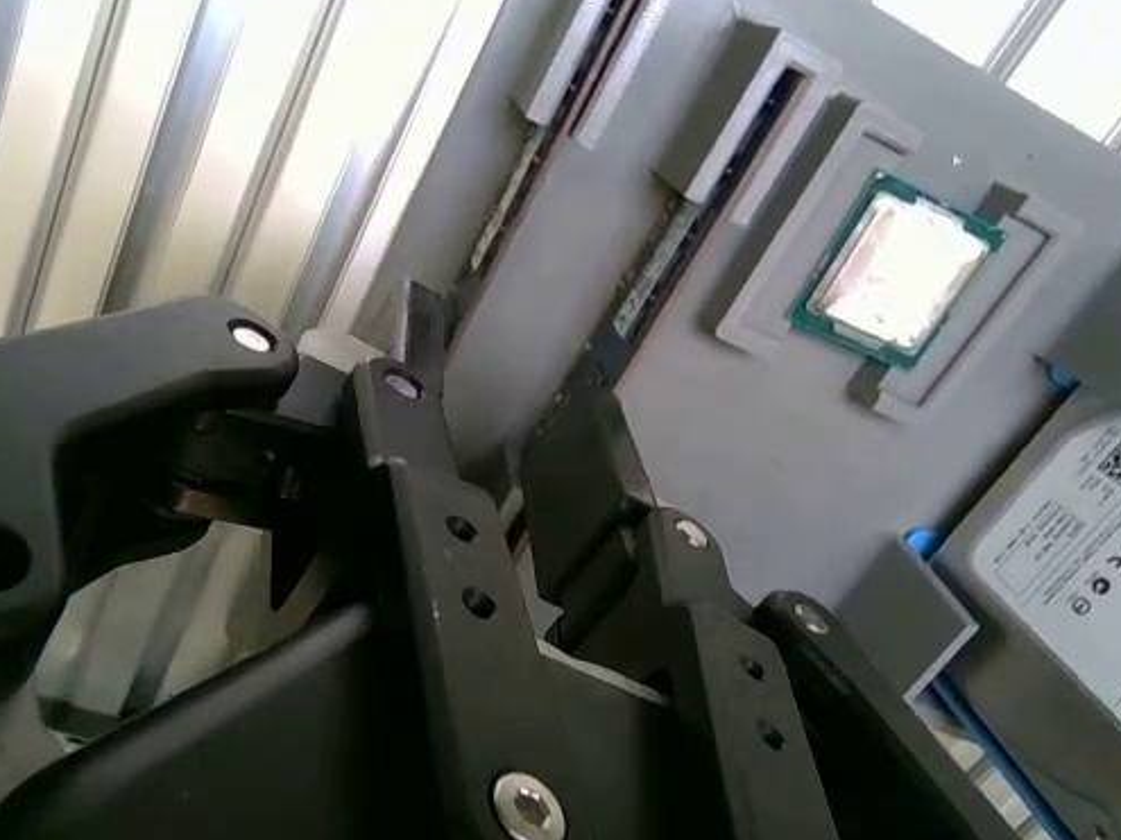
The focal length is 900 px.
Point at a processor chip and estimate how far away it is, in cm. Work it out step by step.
Pixel: (902, 259)
Endpoints: (854, 350), (939, 203)
Apparent size = sqrt((939 - 854)^2 + (350 - 203)^2) = 170 px
Physical size: about 3.6 cm
Distance from the camera = focal length * physical size / apparent size = 900 * 3.6 / 170 = 19.1 cm
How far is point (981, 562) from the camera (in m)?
0.230
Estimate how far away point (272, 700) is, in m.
0.070
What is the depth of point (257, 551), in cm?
24.1
